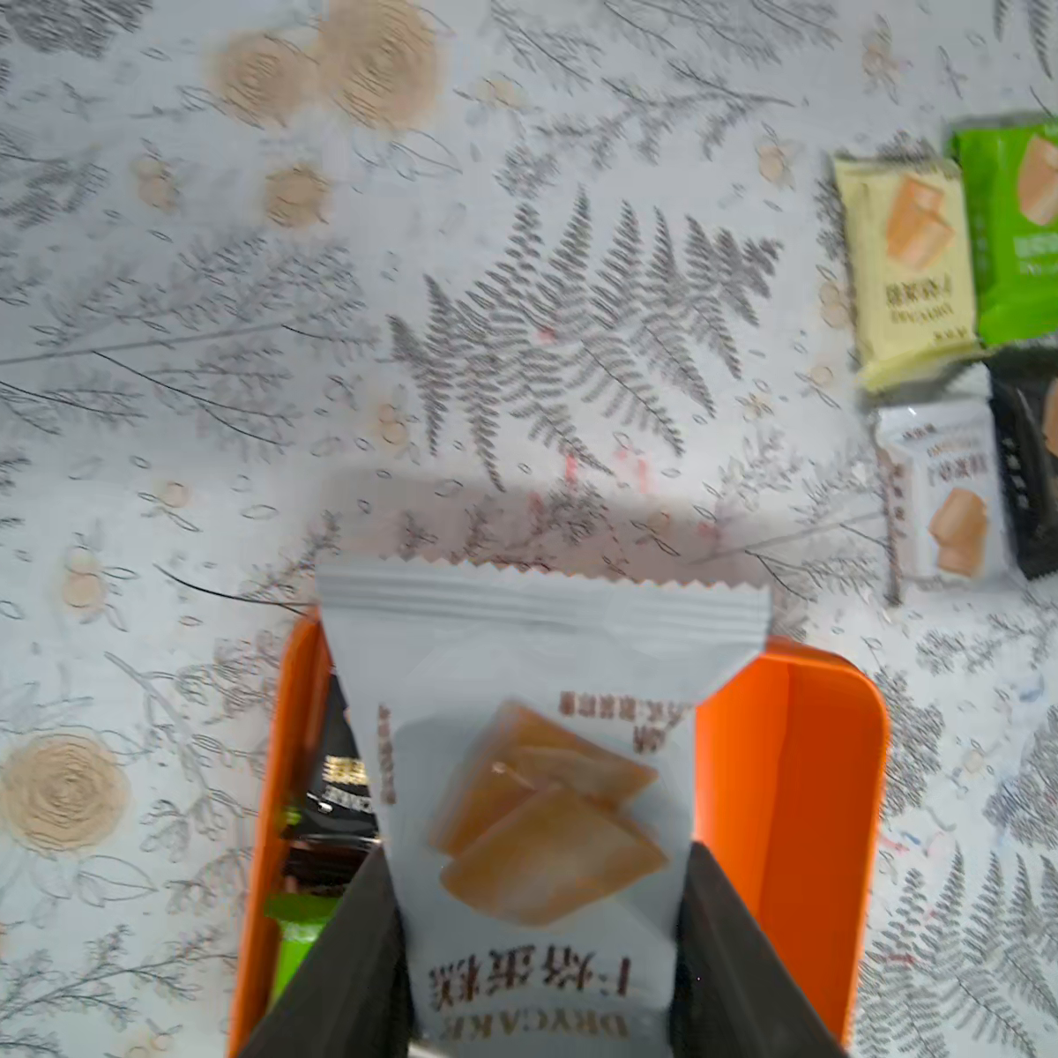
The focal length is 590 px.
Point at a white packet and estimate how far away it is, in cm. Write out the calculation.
Pixel: (939, 465)
Edge pixels: (930, 402), (955, 583)
Size in the image = √((955 − 930)² + (583 − 402)²) = 183 px
Physical size ≈ 6.8 cm
Distance from the camera = focal length × physical size ÷ size in the image = 590 × 6.8 ÷ 183 = 21.9 cm
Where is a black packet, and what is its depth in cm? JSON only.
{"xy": [1057, 438], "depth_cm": 24.0}
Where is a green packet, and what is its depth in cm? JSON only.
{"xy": [1033, 258], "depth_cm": 23.4}
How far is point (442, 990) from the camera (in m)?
0.08
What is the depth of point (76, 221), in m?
0.20
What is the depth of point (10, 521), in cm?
20.0
